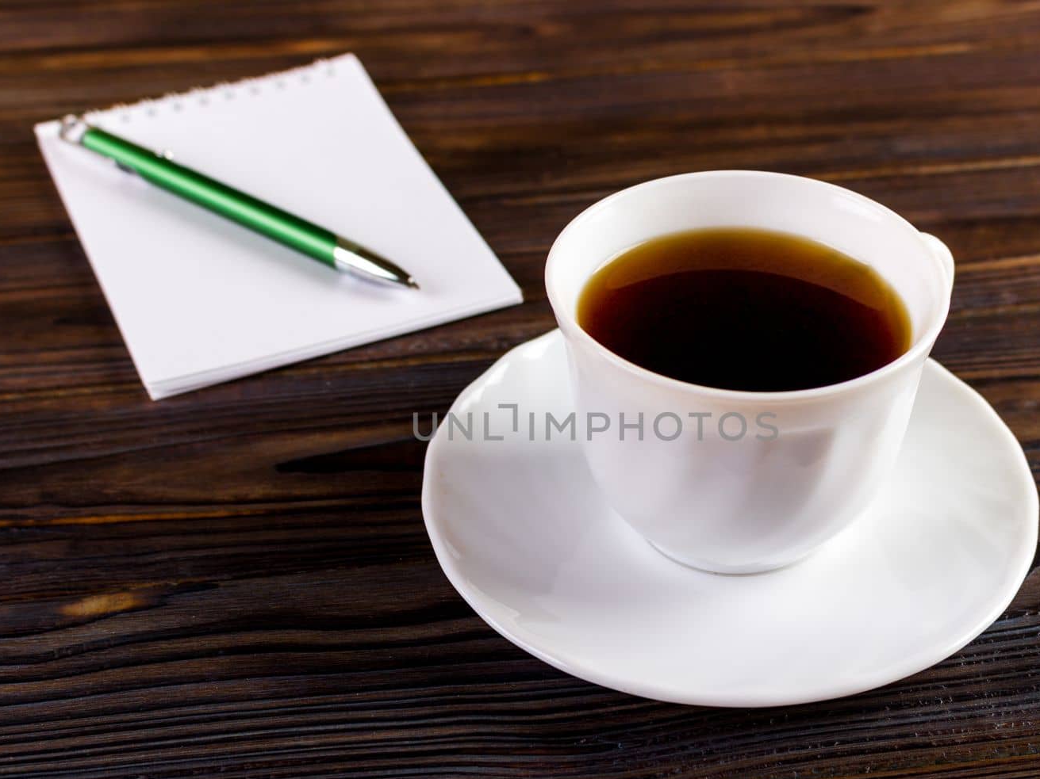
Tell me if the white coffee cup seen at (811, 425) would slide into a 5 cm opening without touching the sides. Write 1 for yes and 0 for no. 0
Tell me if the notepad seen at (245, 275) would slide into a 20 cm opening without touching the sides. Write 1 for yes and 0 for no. 1
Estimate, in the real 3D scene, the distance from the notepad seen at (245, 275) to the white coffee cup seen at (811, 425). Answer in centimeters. About 20.7 cm.
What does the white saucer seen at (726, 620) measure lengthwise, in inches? About 5.4 in.
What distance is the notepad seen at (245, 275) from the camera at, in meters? About 0.469 m.
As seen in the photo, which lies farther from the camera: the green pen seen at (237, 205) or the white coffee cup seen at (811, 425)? The green pen.
